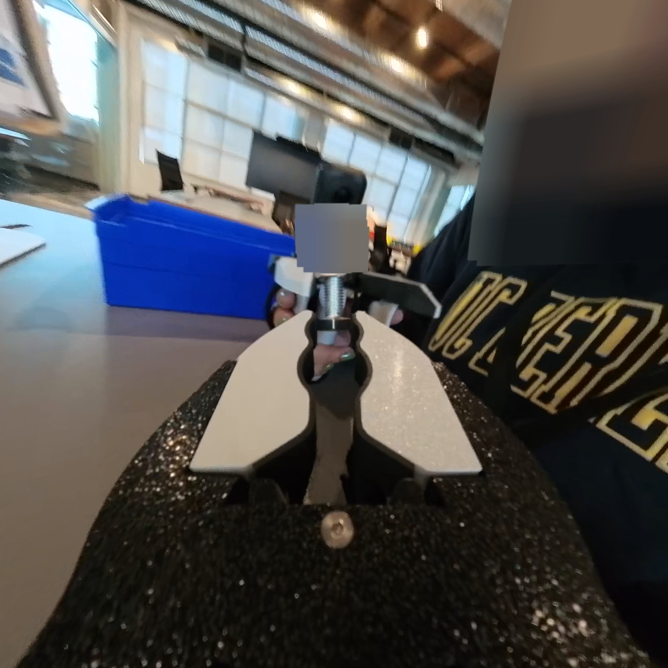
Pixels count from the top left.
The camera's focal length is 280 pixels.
Input: How far is the surface at (16, 481) to the surface at (336, 55)? Tell me briefly.
Output: ~516.5 cm
Input: What's the camera's distance to the surface at (612, 403)? Answer in a sentence.
Output: The camera is 14.7 cm from the surface at (612, 403).
Input: how far away is the surface at (241, 10) from the surface at (150, 284)
Answer in a sentence.
Output: I'd say 500.7 cm.
Input: what's the gap in depth from the surface at (16, 481) to the surface at (241, 10)
Answer in a sentence.
Output: I'd say 325.1 cm.
Input: What's the depth of the surface at (40, 580) in this frame? Tell me briefly.
Output: Close to 11.1 cm.
Input: From where this photo was taken, how far away is the surface at (336, 55)? Tell me briefly.
Output: Close to 369.3 cm.
